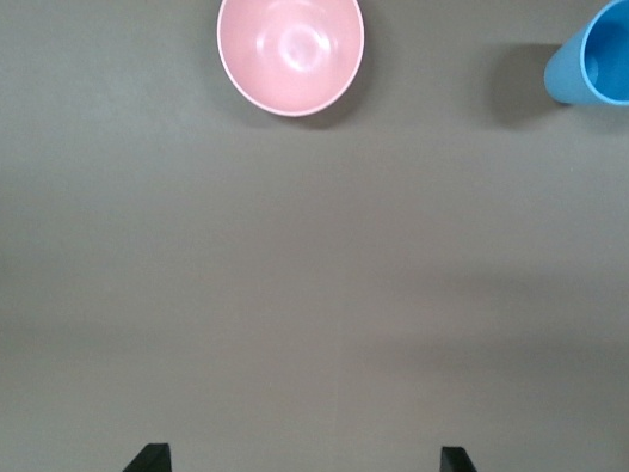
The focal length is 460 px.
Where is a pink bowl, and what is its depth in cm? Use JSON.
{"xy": [291, 53], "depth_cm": 46.1}
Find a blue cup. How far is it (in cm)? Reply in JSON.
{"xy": [620, 60], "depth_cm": 43.7}
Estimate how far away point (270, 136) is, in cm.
49.3
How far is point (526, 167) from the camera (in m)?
0.497
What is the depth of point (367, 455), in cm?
59.3
